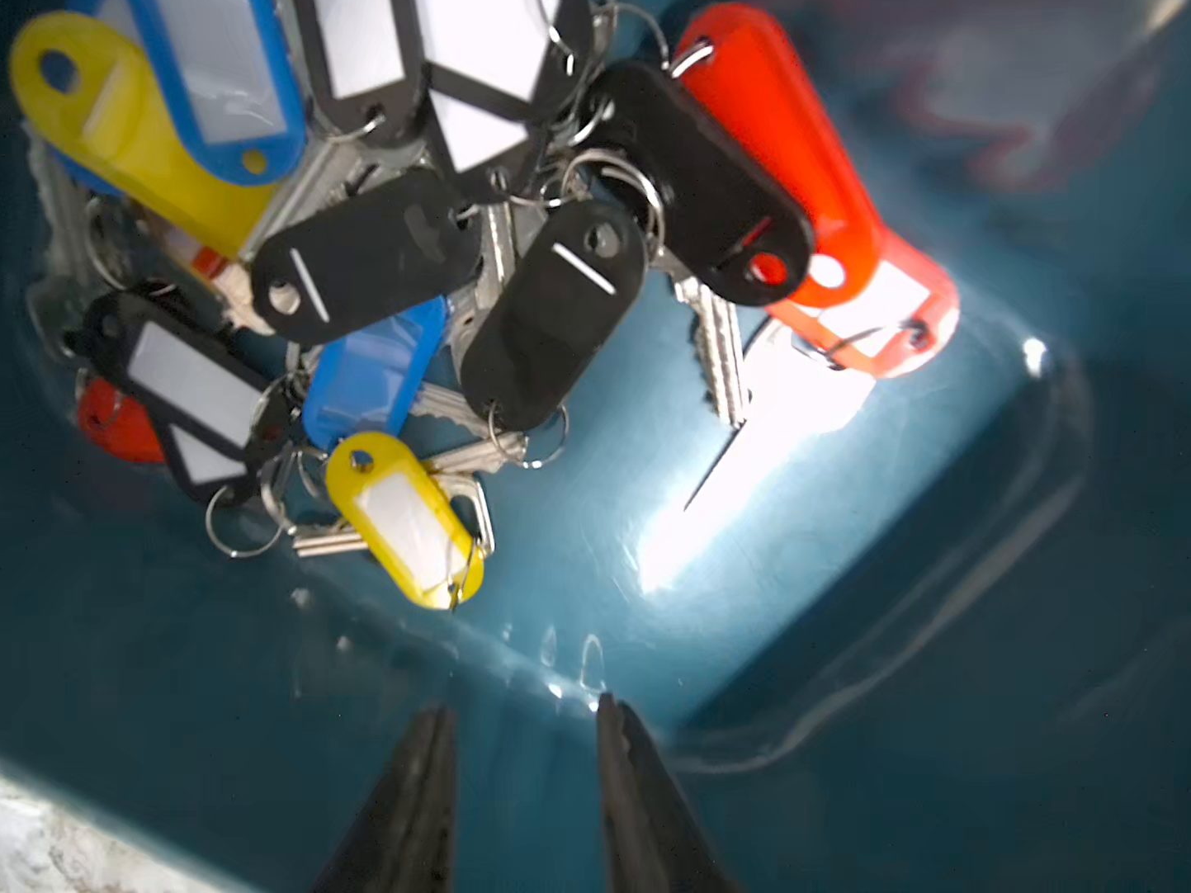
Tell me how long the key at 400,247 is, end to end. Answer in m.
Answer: About 0.04 m.
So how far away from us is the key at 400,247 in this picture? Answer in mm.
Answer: The depth is 108 mm.
